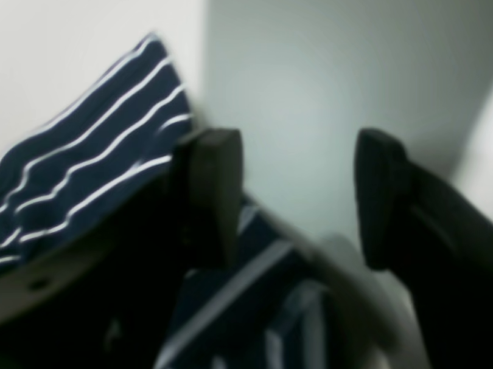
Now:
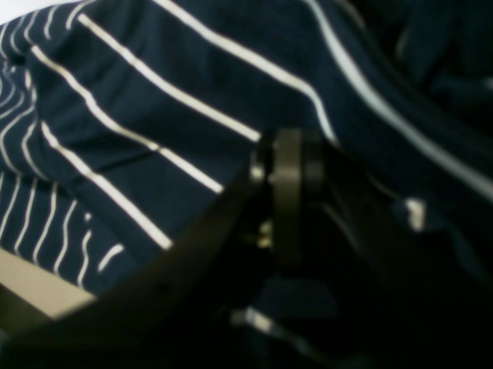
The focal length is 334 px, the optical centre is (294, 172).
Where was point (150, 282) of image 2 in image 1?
on the gripper
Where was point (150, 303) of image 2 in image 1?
on the gripper
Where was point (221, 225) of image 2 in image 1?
on the gripper
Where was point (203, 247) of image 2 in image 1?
on the gripper
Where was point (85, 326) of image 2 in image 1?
on the gripper
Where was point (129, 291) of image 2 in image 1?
on the gripper
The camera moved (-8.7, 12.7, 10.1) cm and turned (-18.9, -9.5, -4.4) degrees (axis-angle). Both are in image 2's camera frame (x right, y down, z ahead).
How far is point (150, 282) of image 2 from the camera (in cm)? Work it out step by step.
Match in image 1: it moves with the camera, so can't triangulate
Depth ≈ 5.9 cm
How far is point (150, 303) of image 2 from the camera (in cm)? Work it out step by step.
Match in image 1: it moves with the camera, so can't triangulate
Depth ≈ 5.4 cm
